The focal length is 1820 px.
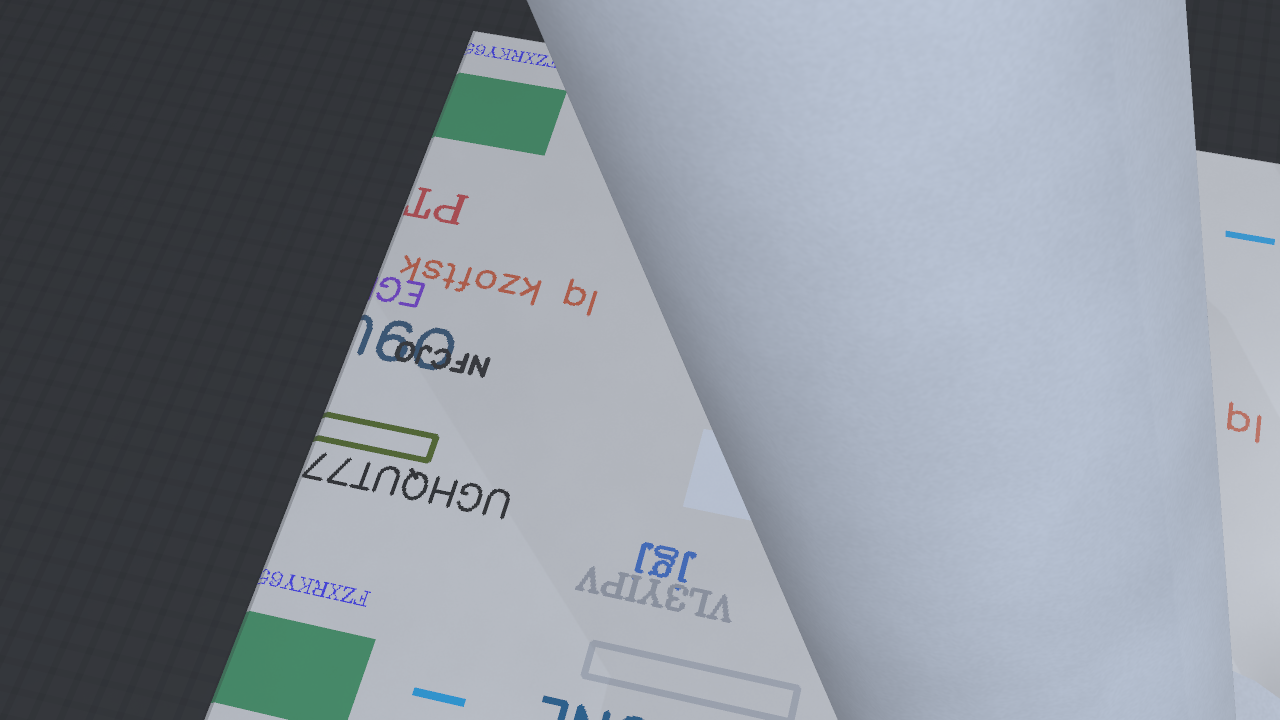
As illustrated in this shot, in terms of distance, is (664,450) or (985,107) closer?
(985,107)

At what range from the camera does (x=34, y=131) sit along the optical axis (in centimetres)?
190.9

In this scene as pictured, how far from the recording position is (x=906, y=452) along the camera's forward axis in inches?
8.56

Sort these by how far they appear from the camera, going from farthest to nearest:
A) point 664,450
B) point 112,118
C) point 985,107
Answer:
point 112,118 → point 664,450 → point 985,107

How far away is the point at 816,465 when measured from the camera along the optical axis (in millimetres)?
227

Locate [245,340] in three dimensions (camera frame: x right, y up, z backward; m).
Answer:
(-0.382, 0.019, -1.762)

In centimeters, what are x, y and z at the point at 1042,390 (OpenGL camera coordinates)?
(4.7, -0.4, -21.1)

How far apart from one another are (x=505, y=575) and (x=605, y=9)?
533 millimetres

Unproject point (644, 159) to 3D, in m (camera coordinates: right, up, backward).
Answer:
(0.000, 0.021, -0.193)

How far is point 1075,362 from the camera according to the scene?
21.1 centimetres

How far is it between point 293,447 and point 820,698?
3.637ft

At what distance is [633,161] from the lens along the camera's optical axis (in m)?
0.196

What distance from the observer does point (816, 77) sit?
0.171 m

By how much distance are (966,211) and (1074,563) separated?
0.072m

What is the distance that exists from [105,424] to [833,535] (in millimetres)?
1572

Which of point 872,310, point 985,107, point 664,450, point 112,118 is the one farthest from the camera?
point 112,118

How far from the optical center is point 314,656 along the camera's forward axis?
2.223 ft

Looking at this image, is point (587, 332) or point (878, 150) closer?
point (878, 150)

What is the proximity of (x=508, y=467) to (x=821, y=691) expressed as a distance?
0.151m

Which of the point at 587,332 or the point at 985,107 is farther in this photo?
the point at 587,332

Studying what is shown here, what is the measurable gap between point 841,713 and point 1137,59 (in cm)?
14.7

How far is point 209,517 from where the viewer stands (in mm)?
1663

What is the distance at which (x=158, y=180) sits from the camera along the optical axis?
6.129ft
